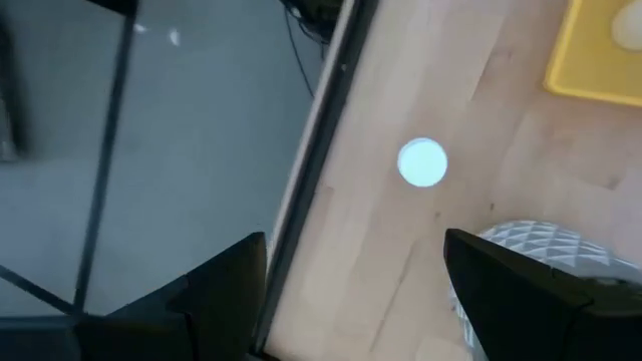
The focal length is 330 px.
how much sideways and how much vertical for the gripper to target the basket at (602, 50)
22.0 centimeters to the right, 6.8 centimeters up

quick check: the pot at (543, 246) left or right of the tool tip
Right

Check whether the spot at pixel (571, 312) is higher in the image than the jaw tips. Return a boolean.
False

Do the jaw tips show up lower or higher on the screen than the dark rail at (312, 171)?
Lower

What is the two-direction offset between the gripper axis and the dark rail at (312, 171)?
2.3 centimeters to the left, 4.7 centimeters down

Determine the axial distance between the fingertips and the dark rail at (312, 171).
22.1 centimeters

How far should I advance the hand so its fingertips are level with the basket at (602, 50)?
19.2 centimeters

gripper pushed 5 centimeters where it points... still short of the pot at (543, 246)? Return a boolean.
True

